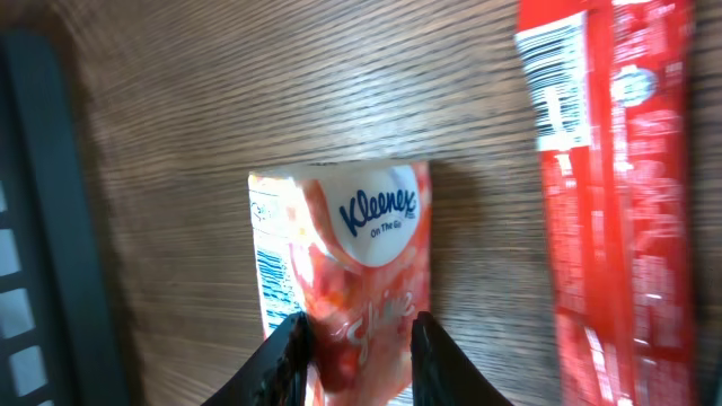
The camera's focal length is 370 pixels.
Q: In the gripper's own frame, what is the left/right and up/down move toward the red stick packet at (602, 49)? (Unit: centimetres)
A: You'd move 5.7 cm right and 6.7 cm up.
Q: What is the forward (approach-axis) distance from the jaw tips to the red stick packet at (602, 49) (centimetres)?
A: 2.0 cm forward.
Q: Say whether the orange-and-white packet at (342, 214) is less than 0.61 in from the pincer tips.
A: no
